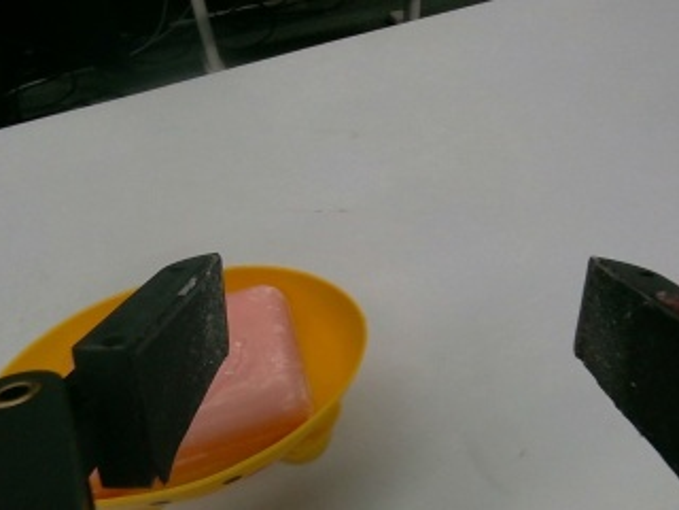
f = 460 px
**Question:** Quick one: depth of point (132, 24), in mm? No need to be exact. Number only.
**Answer:** 1348

**Question:** Quick one: point (493, 302) nearer the lens than point (334, 474)? Yes or no?
**Answer:** No.

**Question:** How far into the scene is point (107, 71), counting from the camera, in mm? No need to be exact. Number only.
**Answer:** 1354

**Question:** What is the distance between the camera and point (610, 426), in mm? No need to be exact. Number only.
**Answer:** 186

**Question:** how far away is point (531, 360) from the camera in this shot
In mm, please. No need to be exact. Number only.
**Answer:** 205

**Question:** Distance of point (586, 28) from the lens, in mm? No need to be exact. Number only.
**Answer:** 382

